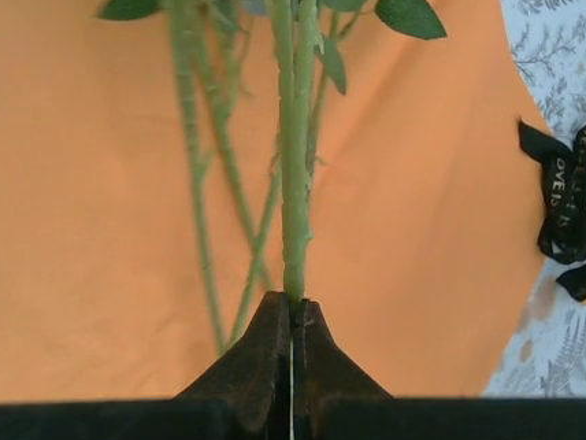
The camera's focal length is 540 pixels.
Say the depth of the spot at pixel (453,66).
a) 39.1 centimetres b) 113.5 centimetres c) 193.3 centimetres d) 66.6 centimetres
a
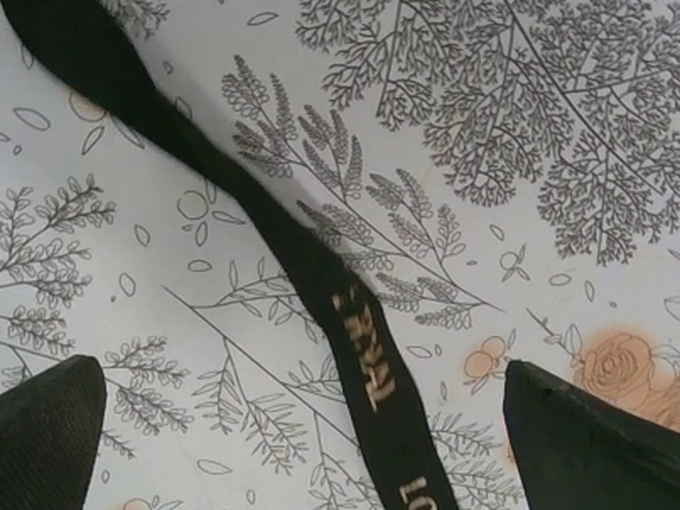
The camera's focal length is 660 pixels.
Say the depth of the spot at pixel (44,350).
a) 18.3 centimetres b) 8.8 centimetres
a
